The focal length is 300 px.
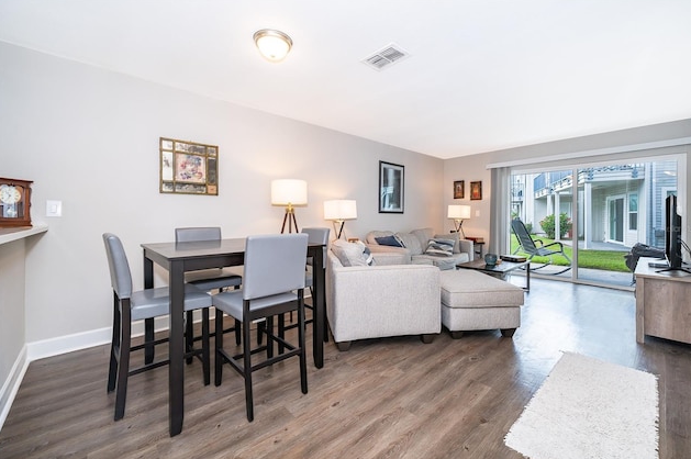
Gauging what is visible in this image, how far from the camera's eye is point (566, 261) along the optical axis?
202 inches

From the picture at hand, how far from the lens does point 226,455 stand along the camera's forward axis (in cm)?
140

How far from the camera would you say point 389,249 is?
13.6 ft

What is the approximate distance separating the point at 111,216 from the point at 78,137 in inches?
27.1

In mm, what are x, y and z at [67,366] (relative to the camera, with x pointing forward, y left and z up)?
(2244, 2056, -1013)

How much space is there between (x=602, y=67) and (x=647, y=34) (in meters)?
0.47

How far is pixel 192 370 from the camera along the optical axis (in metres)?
2.18

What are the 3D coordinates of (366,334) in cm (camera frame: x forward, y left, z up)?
(250, -18, -87)

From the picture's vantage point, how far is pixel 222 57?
2.43 metres

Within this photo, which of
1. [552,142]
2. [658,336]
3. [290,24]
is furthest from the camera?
[552,142]

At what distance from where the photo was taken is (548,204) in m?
5.30

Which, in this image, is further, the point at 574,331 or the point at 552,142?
the point at 552,142

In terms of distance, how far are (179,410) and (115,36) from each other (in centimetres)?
253

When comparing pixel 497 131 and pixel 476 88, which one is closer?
pixel 476 88

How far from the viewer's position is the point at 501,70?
8.65 ft

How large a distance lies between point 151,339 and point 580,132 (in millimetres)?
5951

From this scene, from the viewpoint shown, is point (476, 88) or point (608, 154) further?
point (608, 154)

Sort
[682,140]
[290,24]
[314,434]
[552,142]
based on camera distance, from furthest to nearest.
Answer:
[552,142] → [682,140] → [290,24] → [314,434]

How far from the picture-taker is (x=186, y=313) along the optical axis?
232 centimetres

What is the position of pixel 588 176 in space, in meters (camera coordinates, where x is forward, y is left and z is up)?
(4.83, -3.93, 0.86)

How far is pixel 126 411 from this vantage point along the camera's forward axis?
172cm

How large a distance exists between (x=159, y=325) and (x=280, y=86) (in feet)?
8.50

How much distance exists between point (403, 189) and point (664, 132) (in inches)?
143
